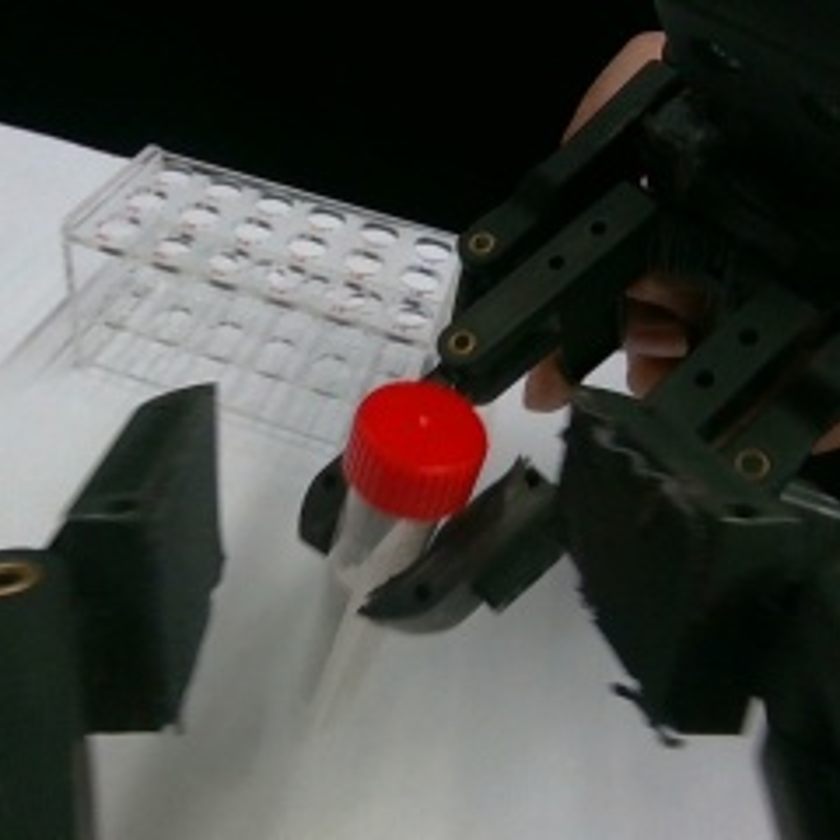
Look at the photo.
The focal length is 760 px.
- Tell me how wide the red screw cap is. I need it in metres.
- 0.020 m
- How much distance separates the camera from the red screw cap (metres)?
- 0.116 m
